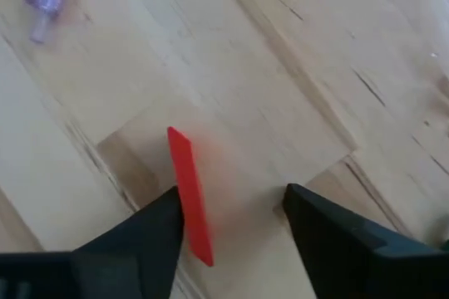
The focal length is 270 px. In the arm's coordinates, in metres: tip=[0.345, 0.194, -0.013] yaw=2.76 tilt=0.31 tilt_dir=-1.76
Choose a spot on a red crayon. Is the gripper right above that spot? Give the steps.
Red crayon: at (189, 195)
Spot straight below the gripper: (240, 195)
Offset right in the picture ≈ -0.018 m
Offset up in the picture ≈ 0.004 m
Picture right, in the arm's axes = (cos(yaw), sin(yaw)) = (cos(2.76), sin(2.76)) = (-0.928, 0.372)
Picture up, in the arm's axes = (-sin(yaw), cos(yaw)) = (-0.372, -0.928)
Move = offset right * picture right + offset up * picture up = -0.018 * (-0.928, 0.372) + 0.004 * (-0.372, -0.928) = (0.015, -0.010) m
New position = tip + move = (0.345, 0.194) + (0.015, -0.010) = (0.360, 0.184) m
Length of the move = sqrt(0.015^2 + (-0.010)^2) = 0.018 m
Lined up (within 0.02 m)? 0.018 < 0.02, so yes
